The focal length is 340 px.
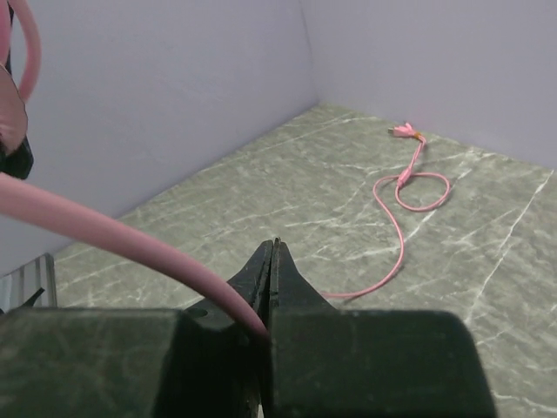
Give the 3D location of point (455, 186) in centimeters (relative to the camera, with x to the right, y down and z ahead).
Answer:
(26.1, -3.1, 52.1)

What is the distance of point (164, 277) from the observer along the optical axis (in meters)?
0.539

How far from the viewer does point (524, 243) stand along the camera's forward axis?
1.364 ft

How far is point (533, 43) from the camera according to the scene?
43.5 cm

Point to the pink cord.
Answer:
(104, 233)

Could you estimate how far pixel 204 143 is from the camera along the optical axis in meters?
0.771

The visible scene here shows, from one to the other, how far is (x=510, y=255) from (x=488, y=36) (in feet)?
1.001

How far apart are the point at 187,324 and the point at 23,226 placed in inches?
30.53

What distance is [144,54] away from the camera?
2.080 ft

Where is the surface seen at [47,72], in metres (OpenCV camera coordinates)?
(-0.397, -0.224, 0.565)

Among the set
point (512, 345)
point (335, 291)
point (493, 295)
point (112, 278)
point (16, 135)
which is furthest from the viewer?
point (112, 278)

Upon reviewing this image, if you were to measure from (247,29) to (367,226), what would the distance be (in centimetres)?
50.2

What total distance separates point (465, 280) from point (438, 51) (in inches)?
14.63

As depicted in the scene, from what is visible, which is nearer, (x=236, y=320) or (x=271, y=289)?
(x=236, y=320)

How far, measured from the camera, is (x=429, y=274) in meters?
0.418

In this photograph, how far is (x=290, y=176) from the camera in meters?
0.661

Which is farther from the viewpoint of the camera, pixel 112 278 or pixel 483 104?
pixel 112 278

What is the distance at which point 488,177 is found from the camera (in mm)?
519
